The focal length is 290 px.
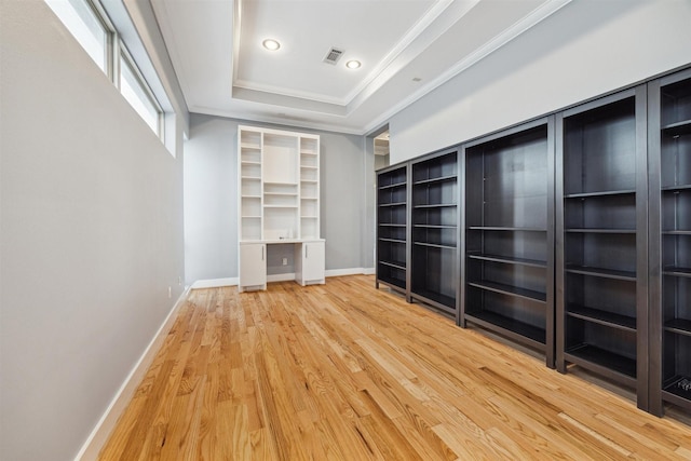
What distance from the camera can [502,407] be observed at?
65.0 inches

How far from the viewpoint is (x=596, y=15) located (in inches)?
83.4

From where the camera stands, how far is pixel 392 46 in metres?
3.34

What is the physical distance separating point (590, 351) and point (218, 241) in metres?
4.72

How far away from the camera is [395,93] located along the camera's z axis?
4.06 meters

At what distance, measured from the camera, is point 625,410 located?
5.30ft

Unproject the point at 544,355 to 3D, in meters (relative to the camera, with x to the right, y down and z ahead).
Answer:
(1.57, 0.99, 2.27)

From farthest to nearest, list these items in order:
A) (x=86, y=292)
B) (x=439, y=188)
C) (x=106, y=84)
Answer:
(x=439, y=188)
(x=106, y=84)
(x=86, y=292)

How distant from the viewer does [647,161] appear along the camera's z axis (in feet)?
5.26

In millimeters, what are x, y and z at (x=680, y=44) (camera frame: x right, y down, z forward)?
(2030, -1124, 1741)

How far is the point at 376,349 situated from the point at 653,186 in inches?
81.6

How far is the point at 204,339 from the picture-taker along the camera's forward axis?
263 centimetres

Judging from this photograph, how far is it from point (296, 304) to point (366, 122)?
3.50 meters

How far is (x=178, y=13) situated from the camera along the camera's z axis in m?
2.45

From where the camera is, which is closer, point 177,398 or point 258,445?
point 258,445

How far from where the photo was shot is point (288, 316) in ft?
10.7

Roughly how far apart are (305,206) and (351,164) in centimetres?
133

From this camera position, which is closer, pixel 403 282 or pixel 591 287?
pixel 591 287

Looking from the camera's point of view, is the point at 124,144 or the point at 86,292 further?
the point at 124,144

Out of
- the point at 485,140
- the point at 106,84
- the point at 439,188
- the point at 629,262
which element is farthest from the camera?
the point at 439,188

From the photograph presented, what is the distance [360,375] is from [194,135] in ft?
14.5

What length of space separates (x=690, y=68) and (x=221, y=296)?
4794 mm

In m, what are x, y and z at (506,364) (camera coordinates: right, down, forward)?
(1.21, 1.00, 2.15)
